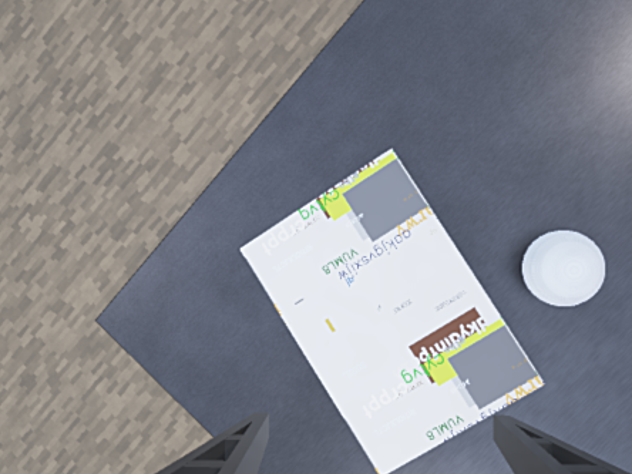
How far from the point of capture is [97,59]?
151.7 centimetres

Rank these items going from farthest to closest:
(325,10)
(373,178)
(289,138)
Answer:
1. (325,10)
2. (289,138)
3. (373,178)

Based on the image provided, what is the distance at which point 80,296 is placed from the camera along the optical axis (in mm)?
1517

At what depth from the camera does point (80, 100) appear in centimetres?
152.5

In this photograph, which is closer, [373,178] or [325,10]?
[373,178]

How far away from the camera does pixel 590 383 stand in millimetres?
405

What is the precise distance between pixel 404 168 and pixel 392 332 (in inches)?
5.35

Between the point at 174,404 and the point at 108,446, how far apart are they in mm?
237

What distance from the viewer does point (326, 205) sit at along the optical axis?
1.395ft

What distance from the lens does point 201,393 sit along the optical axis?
0.463m

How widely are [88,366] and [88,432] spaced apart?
0.622 feet

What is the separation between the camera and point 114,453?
149.2 centimetres

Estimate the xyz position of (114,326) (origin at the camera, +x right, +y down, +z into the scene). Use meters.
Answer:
(-0.183, 0.082, 0.478)

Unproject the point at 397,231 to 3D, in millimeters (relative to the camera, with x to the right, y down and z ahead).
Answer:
(66, -5, 415)

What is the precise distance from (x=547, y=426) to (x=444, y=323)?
0.120 metres

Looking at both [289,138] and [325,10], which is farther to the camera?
[325,10]

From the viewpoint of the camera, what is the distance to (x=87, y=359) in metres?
1.510
